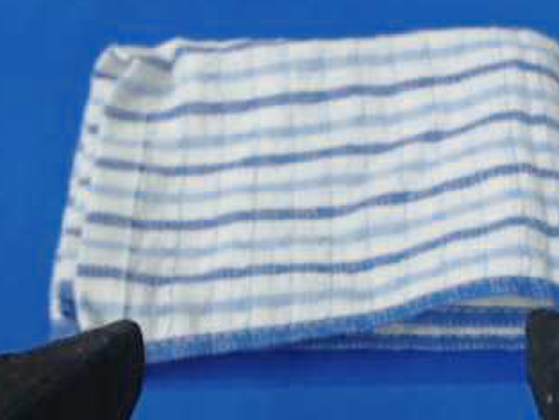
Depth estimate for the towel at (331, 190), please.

39.9 centimetres.

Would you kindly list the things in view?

Striped cloth, two black gripper fingers, blue surface

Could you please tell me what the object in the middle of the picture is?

It is a folded striped cloth, which looks like a kitchen towel.

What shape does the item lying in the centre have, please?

It is roughly rectangular, with a slightly wavy lower edge.

